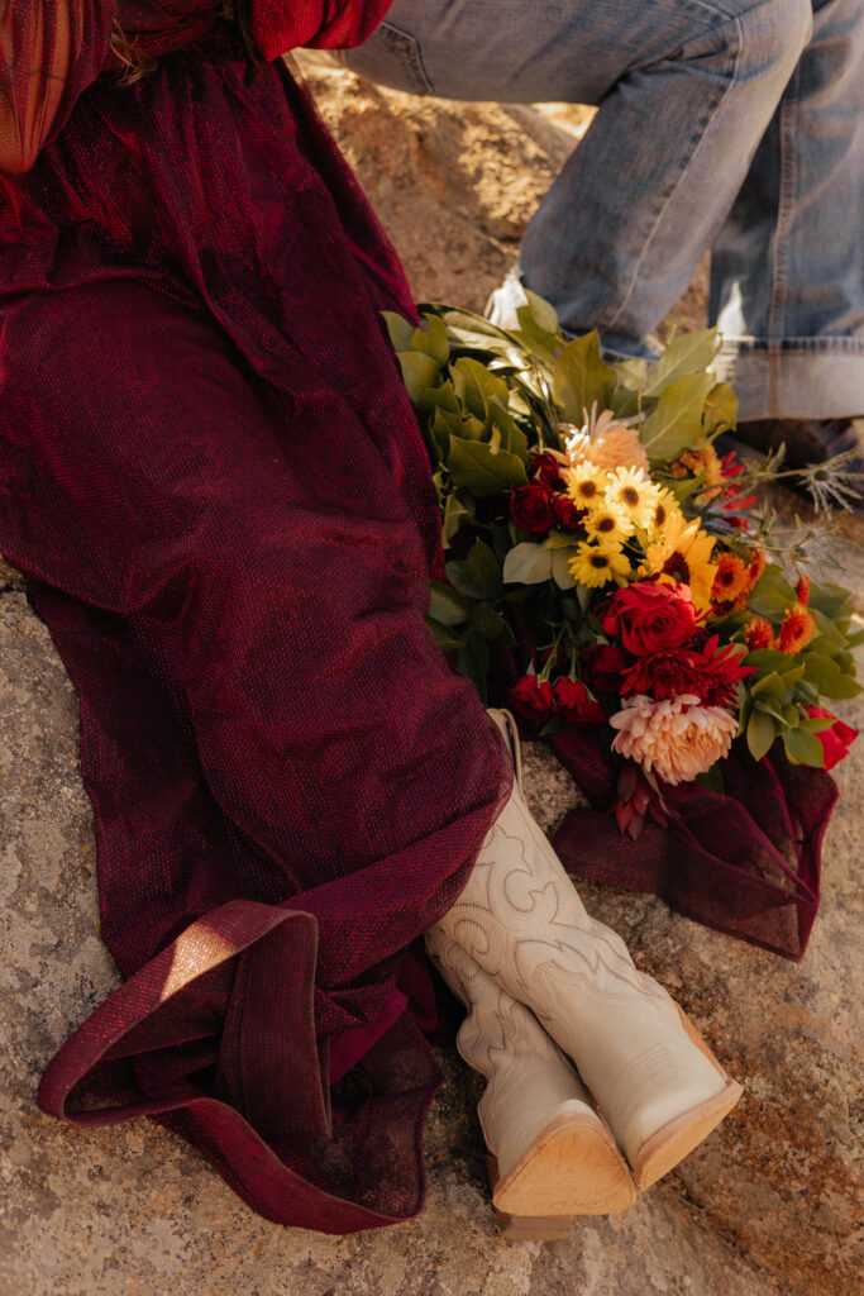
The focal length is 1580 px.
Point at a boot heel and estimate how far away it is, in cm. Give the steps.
Pixel: (686, 1124)
Endpoints: (643, 1190), (717, 1062)
Size in the image = sqrt((717 - 643)**2 + (1190 - 1062)**2) = 148 px
True size ~ 9.3 cm
Distance = focal length * true size / size in the image = 1580 * 9.3 / 148 = 99.3 cm
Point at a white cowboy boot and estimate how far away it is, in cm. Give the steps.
Pixel: (588, 990)
Endpoints: (491, 714), (693, 1146)
Size in the image = sqrt((693 - 491)**2 + (1146 - 714)**2) = 477 px
True size ~ 31.8 cm
Distance = focal length * true size / size in the image = 1580 * 31.8 / 477 = 105.3 cm
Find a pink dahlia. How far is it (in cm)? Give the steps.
Pixel: (672, 735)
Endpoints: (611, 725), (731, 741)
Size in the image = sqrt((731 - 611)**2 + (741 - 725)**2) = 121 px
True size ~ 8.7 cm
Distance = focal length * true size / size in the image = 1580 * 8.7 / 121 = 113.6 cm
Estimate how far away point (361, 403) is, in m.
1.153
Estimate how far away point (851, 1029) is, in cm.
119.0
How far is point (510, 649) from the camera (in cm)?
122.7
